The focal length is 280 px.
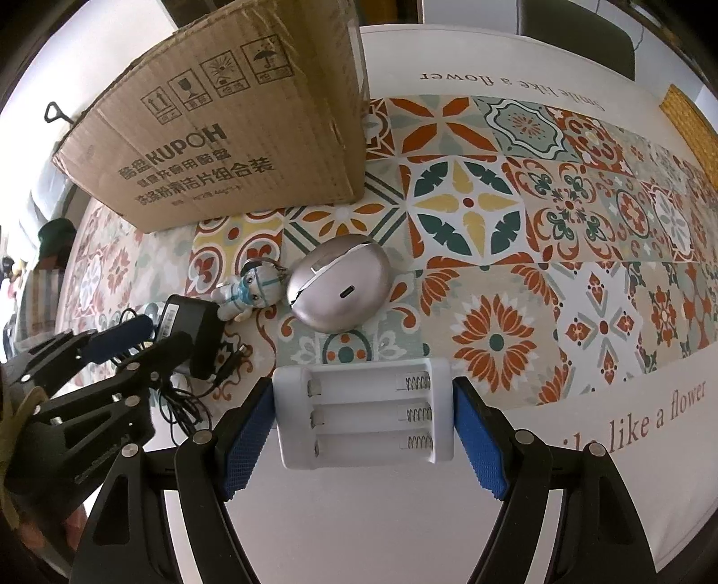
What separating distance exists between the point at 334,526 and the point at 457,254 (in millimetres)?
195

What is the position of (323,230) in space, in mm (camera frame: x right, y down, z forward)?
(-28, -56, 188)

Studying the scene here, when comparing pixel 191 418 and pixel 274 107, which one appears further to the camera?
pixel 191 418

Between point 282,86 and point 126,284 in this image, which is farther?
point 126,284

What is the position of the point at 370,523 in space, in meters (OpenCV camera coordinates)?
(0.004, 0.133, 0.135)

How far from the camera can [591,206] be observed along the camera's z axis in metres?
0.163

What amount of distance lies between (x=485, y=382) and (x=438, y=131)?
0.674 feet

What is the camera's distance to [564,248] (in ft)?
0.520

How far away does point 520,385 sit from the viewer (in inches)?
5.65

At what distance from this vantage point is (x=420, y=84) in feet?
0.735

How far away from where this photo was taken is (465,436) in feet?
0.297

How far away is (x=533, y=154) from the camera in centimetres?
18.2

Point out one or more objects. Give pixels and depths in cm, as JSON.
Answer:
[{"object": "white table", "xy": [404, 530], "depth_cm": 13.1}, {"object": "white battery holder", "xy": [364, 416], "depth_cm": 11.0}, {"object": "patterned tile mat", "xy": [539, 216], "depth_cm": 16.8}]

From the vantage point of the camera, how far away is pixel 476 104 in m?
0.206

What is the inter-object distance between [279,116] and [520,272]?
16.9cm

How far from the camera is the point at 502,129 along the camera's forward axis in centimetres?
19.3

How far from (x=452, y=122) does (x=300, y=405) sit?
0.254m

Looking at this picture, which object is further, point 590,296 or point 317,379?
point 590,296
